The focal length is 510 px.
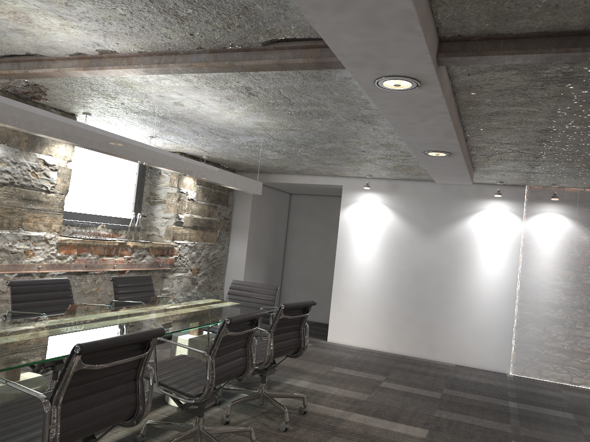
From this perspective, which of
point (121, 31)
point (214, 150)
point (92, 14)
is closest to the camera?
point (92, 14)

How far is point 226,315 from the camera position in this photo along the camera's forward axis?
3457 millimetres

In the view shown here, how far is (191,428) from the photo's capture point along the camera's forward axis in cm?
287

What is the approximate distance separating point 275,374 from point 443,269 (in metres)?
2.54

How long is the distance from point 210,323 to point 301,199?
537 cm

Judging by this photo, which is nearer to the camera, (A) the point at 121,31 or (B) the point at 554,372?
(B) the point at 554,372

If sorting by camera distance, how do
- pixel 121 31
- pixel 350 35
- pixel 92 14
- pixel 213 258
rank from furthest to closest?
1. pixel 213 258
2. pixel 121 31
3. pixel 92 14
4. pixel 350 35

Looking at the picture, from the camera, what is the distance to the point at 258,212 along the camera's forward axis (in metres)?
7.37

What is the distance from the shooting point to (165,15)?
216 cm

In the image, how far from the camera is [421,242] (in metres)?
6.24

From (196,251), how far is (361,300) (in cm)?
218

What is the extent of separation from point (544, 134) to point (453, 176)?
1.37 m

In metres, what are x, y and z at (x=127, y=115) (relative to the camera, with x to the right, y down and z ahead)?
(-1.40, -0.88, 4.27)

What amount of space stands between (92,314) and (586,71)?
2716mm

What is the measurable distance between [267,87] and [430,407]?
292 centimetres

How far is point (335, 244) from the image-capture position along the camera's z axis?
8.06 metres

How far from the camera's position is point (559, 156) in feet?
8.03

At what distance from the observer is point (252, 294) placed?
4.59 metres

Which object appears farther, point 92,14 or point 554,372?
point 92,14

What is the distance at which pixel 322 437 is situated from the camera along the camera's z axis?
3332mm

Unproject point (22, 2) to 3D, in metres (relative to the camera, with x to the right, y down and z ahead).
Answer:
(-1.16, -0.93, 2.17)

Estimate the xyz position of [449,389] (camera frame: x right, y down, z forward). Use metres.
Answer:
(1.46, 1.60, 4.85)

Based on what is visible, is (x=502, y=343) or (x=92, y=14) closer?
(x=92, y=14)
